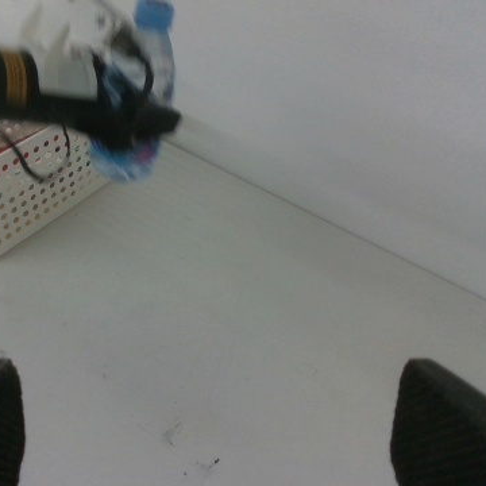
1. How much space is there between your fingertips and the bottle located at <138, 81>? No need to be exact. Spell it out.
thirty-nine centimetres
